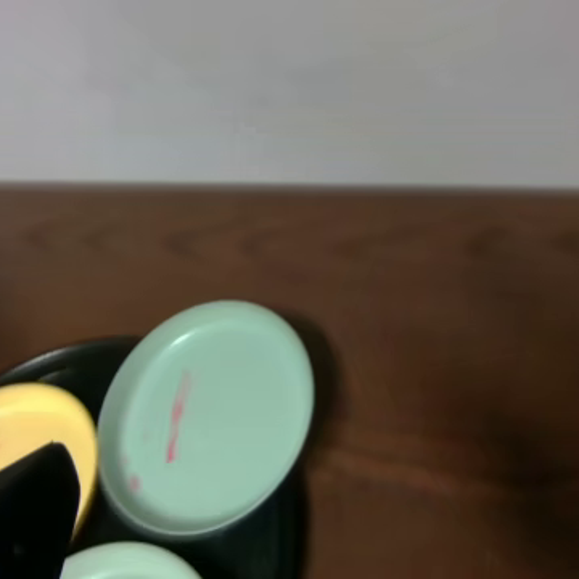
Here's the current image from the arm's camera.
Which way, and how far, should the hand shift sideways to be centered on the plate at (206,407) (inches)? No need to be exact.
Roughly 4 in to the left.
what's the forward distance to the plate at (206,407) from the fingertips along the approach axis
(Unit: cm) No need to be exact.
Around 28 cm forward.
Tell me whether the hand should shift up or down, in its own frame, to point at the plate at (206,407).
Go down.
